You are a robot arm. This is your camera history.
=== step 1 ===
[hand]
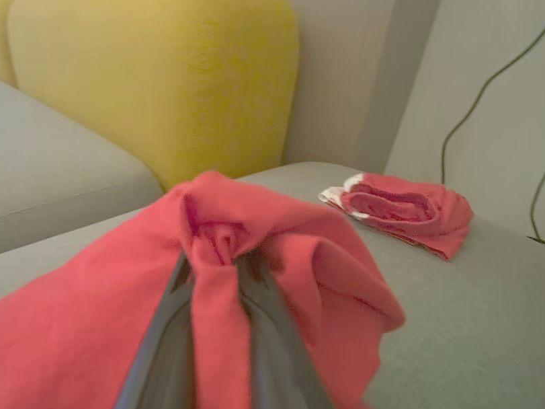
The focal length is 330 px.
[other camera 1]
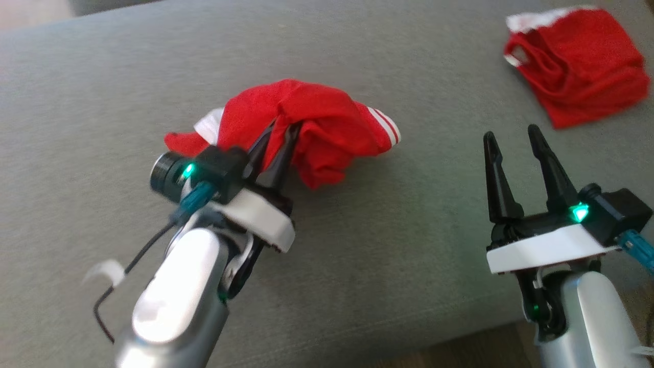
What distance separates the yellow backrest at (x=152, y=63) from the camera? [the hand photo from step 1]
~23.5 inches

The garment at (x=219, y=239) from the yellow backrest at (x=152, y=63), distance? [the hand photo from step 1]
~24.5 inches

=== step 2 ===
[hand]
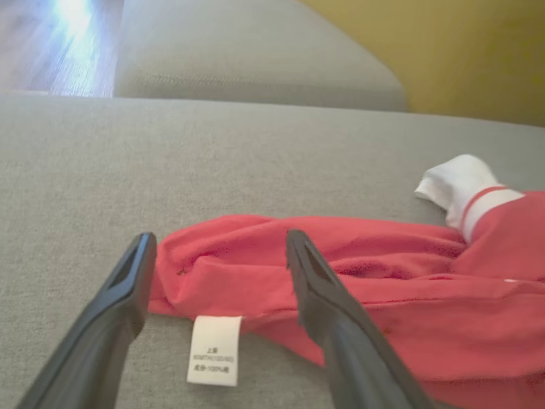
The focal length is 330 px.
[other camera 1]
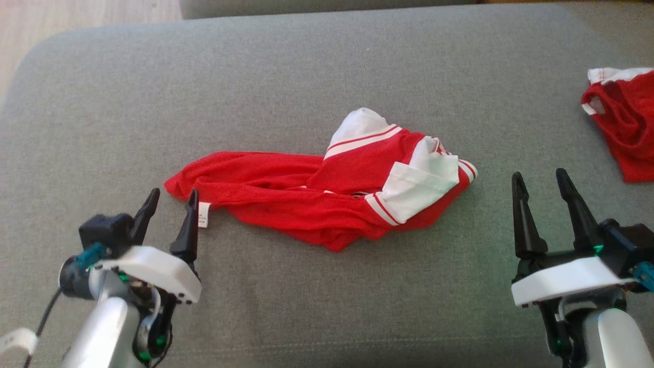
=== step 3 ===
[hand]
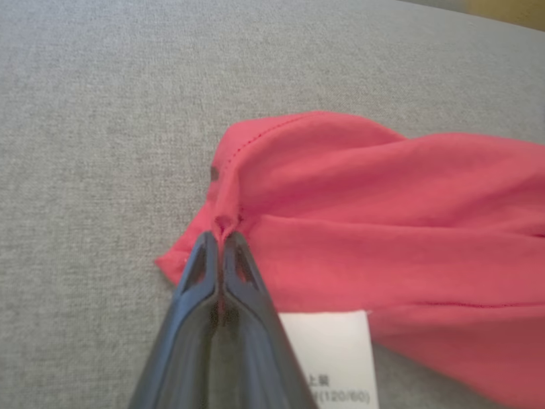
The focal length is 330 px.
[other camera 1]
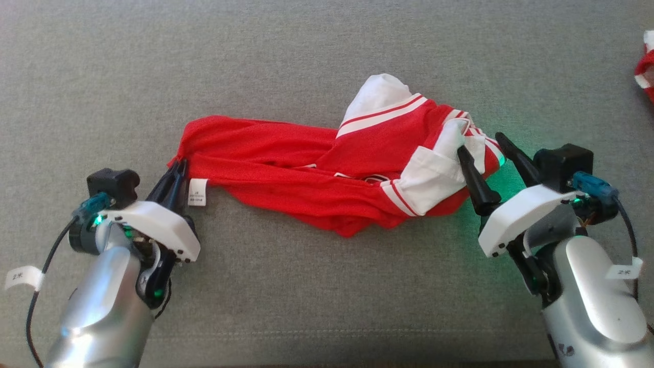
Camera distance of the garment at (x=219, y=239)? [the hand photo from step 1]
~3.3 inches

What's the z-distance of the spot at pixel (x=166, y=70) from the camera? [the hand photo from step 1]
~22.8 inches

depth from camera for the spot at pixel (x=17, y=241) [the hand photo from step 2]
~7.2 inches

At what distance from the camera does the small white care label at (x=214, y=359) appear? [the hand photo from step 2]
~5.9 inches

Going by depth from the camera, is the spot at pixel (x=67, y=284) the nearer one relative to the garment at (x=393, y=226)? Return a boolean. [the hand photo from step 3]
true

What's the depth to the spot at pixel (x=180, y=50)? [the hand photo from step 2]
~21.7 inches

